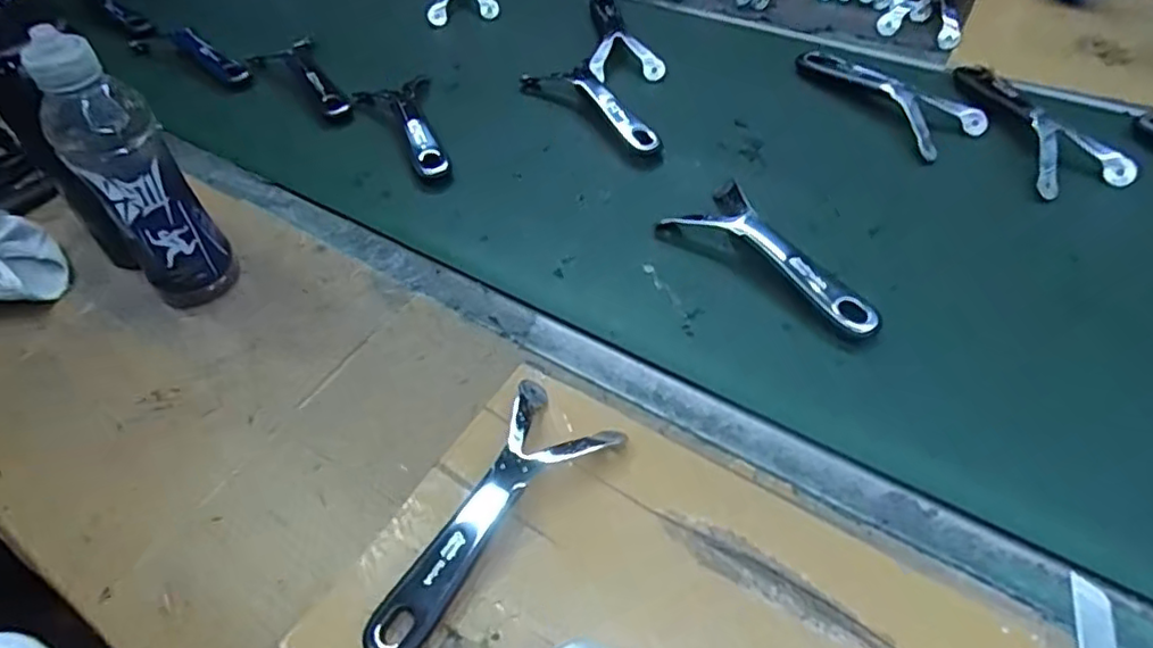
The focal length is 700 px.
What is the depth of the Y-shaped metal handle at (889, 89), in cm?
70.6
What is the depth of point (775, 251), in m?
0.559
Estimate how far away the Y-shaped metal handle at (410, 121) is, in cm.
72.2
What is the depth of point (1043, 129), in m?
0.653
